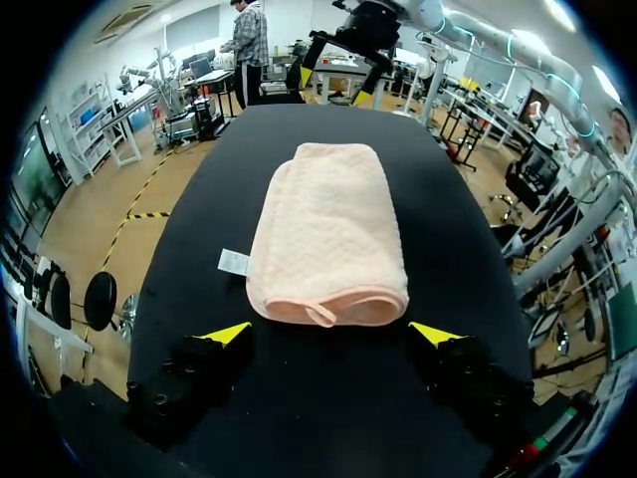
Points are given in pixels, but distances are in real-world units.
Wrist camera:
line length pixel 258,192 to pixel 494,142	4482 millimetres
line length pixel 310,210 to pixel 267,100	1874 millimetres
line length pixel 167,185 to pixel 370,243	1897 millimetres
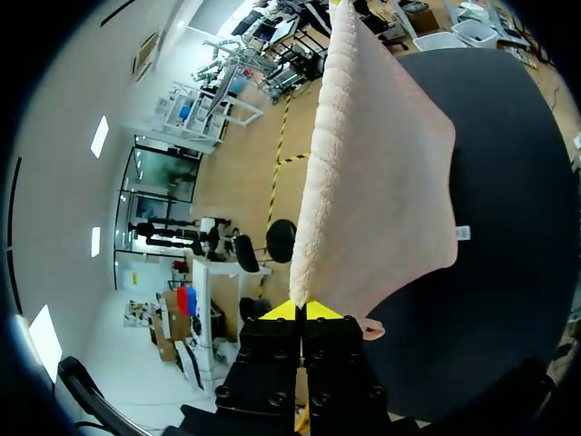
line length pixel 302,85 to pixel 203,93	2240 millimetres
line length pixel 438,322 to pixel 284,235	1042 millimetres
line length pixel 183,237 to pixel 275,134	1727 millimetres
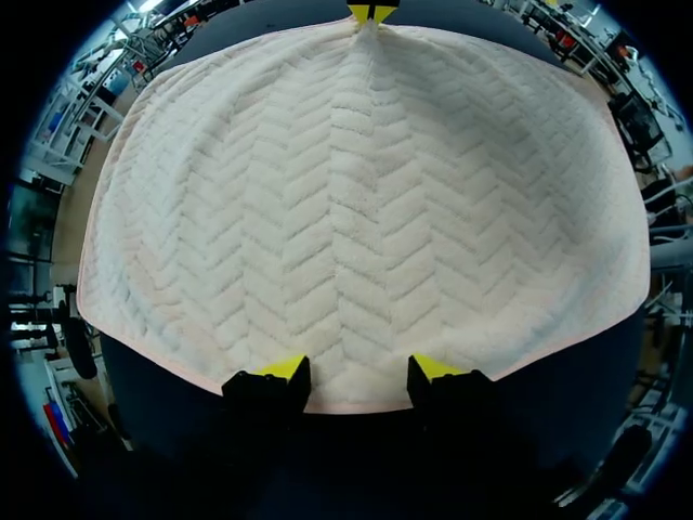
line length pixel 296,381 to pixel 391,210	94 millimetres
line length pixel 416,353 to pixel 541,284	95 millimetres
line length pixel 197,401 to pixel 270,393	98 millimetres
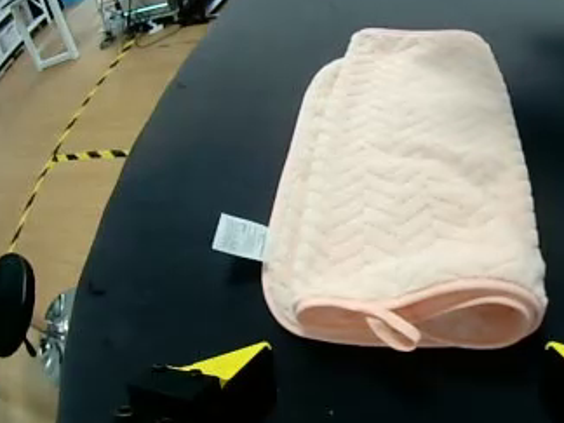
line length pixel 155,190 to pixel 422,409	306 millimetres
line length pixel 375,230 to pixel 446,415	138 millimetres
line length pixel 192,180 to pixel 289,119	118 millimetres
